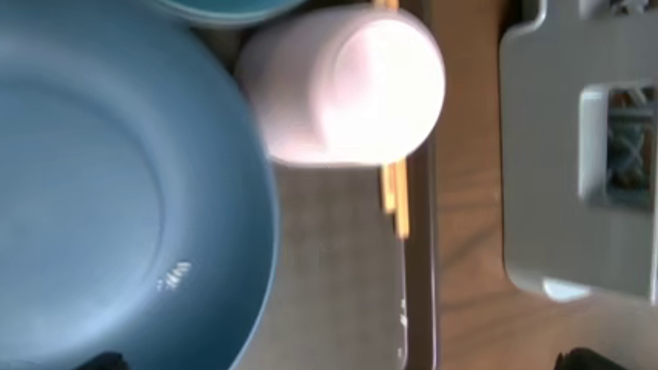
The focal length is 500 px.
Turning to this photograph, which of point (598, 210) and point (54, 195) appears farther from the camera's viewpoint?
point (598, 210)

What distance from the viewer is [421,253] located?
0.29 metres

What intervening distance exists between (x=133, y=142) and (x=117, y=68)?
33 mm

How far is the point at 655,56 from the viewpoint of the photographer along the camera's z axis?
8.79 inches

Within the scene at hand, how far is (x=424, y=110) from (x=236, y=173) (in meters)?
0.09

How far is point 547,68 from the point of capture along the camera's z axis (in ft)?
0.90

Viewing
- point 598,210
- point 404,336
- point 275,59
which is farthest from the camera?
point 404,336

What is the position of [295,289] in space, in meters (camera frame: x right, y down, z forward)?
(-0.018, 0.056, 0.270)

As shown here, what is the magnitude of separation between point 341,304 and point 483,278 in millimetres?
103

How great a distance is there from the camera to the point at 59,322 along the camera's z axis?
22.5 cm

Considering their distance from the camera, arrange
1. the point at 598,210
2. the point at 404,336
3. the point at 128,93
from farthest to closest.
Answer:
the point at 404,336 → the point at 598,210 → the point at 128,93

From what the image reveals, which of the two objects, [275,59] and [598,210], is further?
[598,210]

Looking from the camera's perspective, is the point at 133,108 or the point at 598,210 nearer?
the point at 133,108

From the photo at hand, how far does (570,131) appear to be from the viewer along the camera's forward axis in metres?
0.27

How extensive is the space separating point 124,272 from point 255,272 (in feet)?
0.21

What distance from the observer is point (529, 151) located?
0.30 meters

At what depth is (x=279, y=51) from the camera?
203 millimetres

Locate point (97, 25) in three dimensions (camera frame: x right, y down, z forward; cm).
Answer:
(-9.1, -6.3, 20.0)

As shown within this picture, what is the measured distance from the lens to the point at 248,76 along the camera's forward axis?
22.5cm

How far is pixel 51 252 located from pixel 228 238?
77 mm

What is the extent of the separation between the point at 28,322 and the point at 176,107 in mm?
115

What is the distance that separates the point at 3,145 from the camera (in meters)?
0.21

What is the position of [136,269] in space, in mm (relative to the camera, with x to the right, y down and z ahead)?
(-90, 40, 235)
